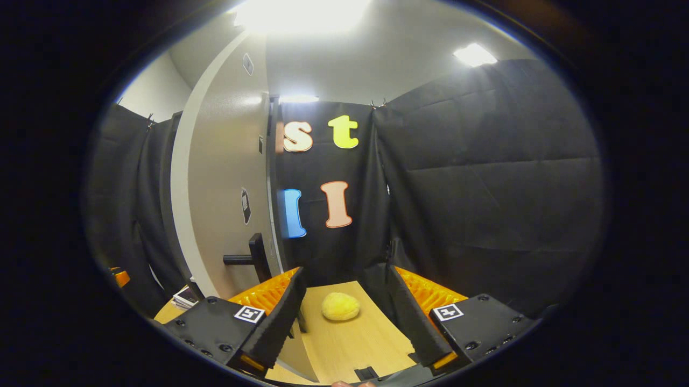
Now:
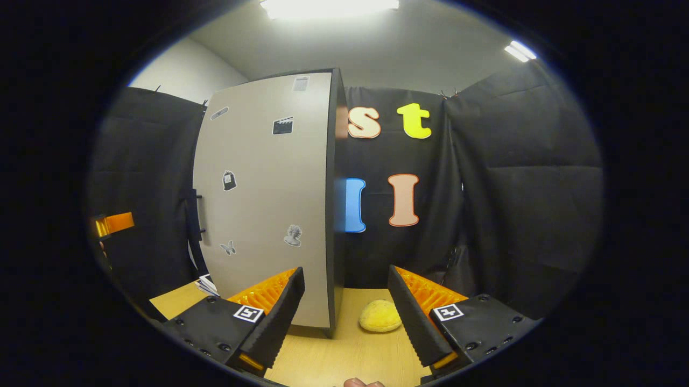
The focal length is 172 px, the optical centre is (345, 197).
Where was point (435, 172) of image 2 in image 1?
[363, 178]
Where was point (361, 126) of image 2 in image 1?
[295, 140]
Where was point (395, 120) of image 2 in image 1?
[326, 132]
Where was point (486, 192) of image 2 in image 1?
[409, 192]
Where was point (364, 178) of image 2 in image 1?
[300, 188]
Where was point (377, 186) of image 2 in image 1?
[312, 194]
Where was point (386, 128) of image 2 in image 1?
[318, 140]
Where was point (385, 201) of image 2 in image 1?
[320, 207]
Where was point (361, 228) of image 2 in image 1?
[303, 232]
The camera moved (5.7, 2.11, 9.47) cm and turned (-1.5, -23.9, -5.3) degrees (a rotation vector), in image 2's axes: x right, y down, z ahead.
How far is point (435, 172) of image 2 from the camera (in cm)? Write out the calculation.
In image 1: (363, 178)
Lens distortion: too large to triangulate
Depth by eye ≈ 88.9 cm
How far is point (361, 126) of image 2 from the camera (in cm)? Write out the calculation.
In image 1: (295, 140)
Lens distortion: too large to triangulate
Depth by eye ≈ 89.2 cm
